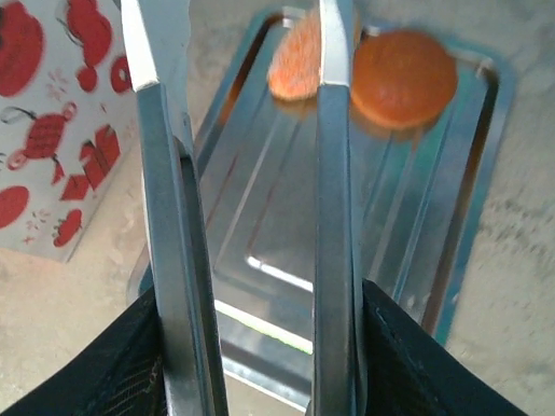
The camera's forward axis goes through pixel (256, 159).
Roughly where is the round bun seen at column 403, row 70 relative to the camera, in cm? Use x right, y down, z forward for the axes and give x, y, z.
(12.5, -7.6, 35.9)
